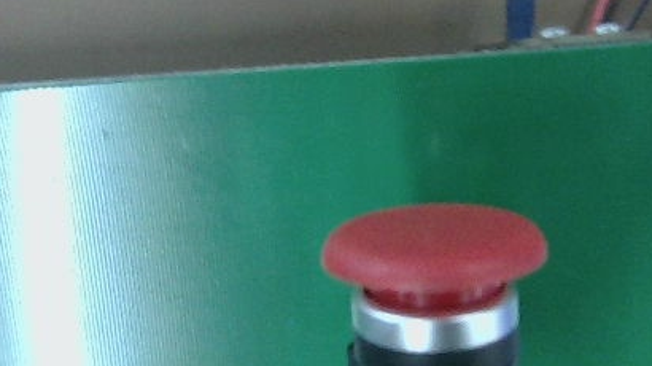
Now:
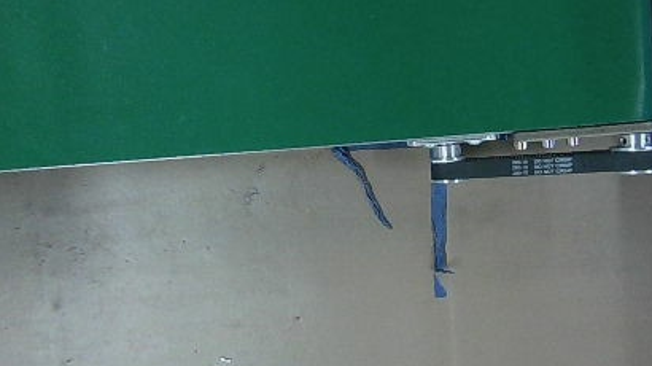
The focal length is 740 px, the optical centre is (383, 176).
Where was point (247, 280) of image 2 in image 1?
out of view
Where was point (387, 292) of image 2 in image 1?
out of view
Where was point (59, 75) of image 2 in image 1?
out of view
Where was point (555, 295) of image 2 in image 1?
out of view
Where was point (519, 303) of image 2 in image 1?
out of view
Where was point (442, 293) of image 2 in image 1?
out of view
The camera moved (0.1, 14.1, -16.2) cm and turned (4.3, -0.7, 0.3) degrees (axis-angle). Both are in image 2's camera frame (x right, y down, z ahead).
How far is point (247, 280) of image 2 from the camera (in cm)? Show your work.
Match in image 1: out of view, so can't triangulate
Depth ≈ 46.8 cm
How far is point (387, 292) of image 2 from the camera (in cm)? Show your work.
Match in image 1: out of view, so can't triangulate
Depth ≈ 47.1 cm
